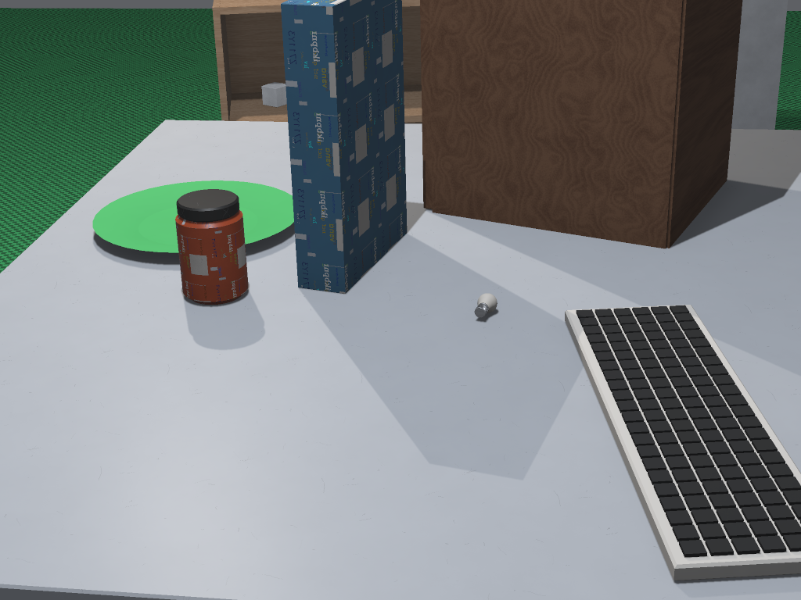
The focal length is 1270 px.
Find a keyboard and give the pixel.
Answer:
(692, 443)

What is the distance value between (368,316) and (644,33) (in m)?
0.433

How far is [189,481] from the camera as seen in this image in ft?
3.375

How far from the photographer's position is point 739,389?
3.675 feet

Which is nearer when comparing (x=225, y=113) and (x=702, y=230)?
(x=702, y=230)

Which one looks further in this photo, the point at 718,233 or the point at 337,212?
the point at 718,233

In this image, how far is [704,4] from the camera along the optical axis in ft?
4.642

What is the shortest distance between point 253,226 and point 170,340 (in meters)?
0.309

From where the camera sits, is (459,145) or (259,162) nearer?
(459,145)

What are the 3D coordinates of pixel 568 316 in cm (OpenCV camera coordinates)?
(16.8, 1.6, 127.0)

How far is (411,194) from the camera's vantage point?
1651 mm

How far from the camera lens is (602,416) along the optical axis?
111.0 cm

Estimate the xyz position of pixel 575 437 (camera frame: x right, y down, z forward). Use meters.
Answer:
(0.149, 0.117, 1.078)

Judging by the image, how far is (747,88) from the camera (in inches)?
114.37

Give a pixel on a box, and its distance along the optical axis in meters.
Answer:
[345,136], 1.309 meters

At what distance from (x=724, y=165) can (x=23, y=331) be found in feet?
2.965

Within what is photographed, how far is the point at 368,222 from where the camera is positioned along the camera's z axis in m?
1.399

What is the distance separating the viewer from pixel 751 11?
283.4 cm

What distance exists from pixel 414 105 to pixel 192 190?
3.259ft
